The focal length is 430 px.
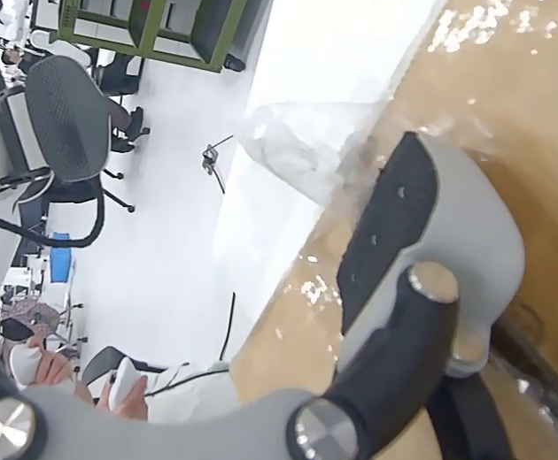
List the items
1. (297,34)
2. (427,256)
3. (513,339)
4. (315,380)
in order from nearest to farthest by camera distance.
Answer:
1. (427,256)
2. (513,339)
3. (315,380)
4. (297,34)

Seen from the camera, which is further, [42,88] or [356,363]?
[42,88]

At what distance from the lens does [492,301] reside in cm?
8.9

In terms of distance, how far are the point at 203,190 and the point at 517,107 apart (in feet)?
6.352

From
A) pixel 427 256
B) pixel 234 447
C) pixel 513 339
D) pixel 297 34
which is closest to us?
pixel 234 447

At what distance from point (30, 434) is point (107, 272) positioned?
11.008 ft

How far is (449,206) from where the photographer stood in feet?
0.287

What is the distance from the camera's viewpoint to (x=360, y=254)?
0.318 ft

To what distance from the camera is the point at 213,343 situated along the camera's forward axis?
181.4 cm

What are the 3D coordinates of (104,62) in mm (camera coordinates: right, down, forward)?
(-1276, -1206, 2773)

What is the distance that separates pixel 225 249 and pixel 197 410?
341mm

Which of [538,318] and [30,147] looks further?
[30,147]

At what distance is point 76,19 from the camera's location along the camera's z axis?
141.8 cm

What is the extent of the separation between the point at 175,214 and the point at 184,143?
15.01 inches

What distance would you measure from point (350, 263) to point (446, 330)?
2.5 centimetres

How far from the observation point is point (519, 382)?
107 millimetres

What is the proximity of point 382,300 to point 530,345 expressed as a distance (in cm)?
4.3

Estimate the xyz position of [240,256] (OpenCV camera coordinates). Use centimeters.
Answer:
(-5.1, 3.2, 52.8)

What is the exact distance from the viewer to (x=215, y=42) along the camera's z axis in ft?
5.110

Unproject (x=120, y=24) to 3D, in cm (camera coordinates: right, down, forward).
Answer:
(-64.8, -84.0, 154.9)

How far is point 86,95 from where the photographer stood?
173 millimetres

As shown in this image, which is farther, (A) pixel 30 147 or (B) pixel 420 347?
(A) pixel 30 147

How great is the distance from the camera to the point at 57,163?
181mm
